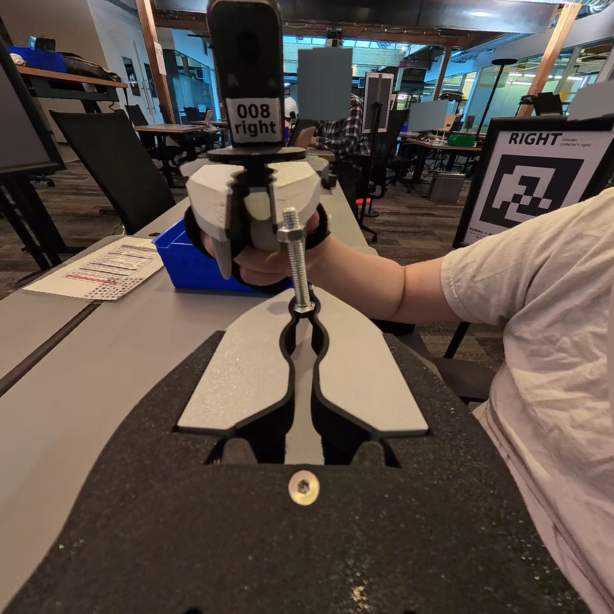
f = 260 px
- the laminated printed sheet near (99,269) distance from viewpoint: 0.57m.
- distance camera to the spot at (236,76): 0.17m.
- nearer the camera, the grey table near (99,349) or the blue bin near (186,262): The grey table.
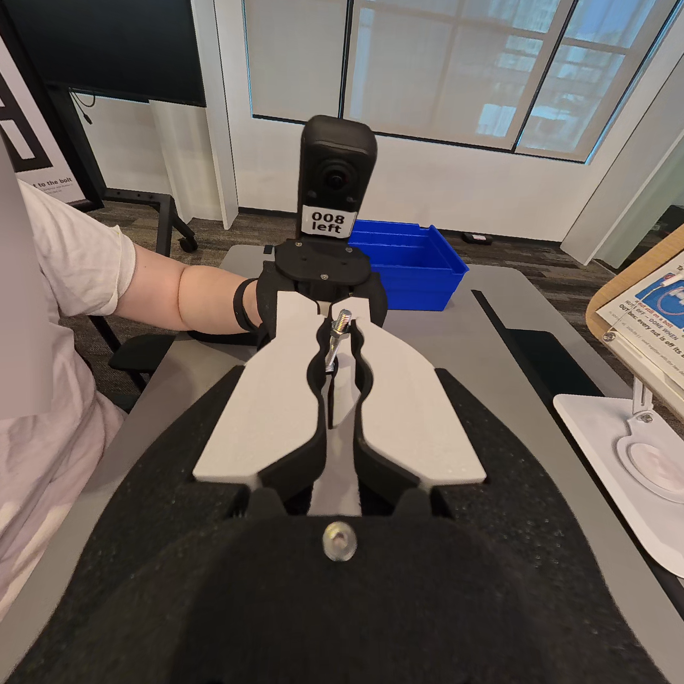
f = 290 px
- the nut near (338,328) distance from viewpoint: 0.14m.
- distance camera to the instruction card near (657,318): 0.32m.
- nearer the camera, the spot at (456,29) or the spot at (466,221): The spot at (456,29).
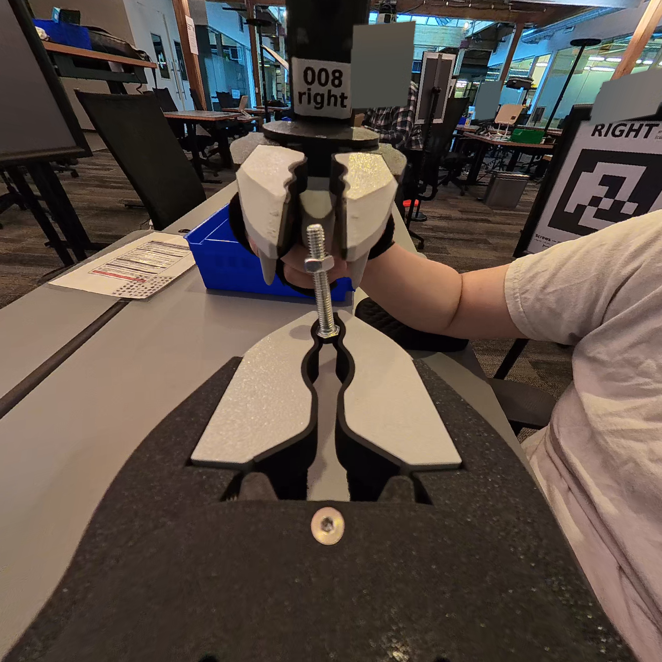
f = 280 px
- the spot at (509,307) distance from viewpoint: 0.33m.
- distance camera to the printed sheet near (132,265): 0.58m.
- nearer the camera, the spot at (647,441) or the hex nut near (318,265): The hex nut near (318,265).
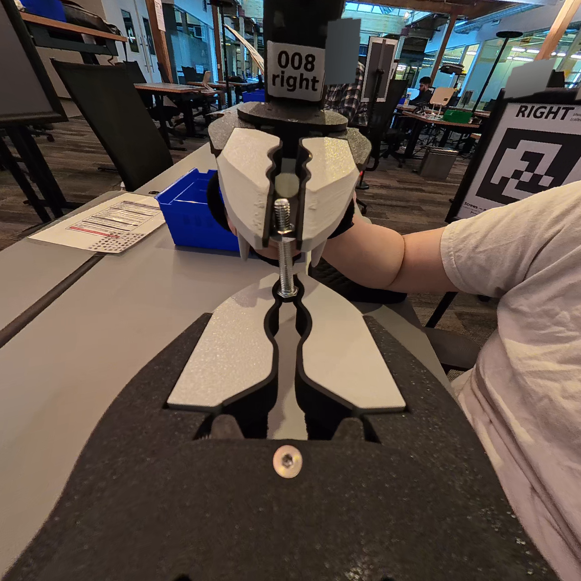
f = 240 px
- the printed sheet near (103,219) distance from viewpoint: 0.57m.
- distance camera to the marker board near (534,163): 0.53m.
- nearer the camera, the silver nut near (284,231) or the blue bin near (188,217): The silver nut.
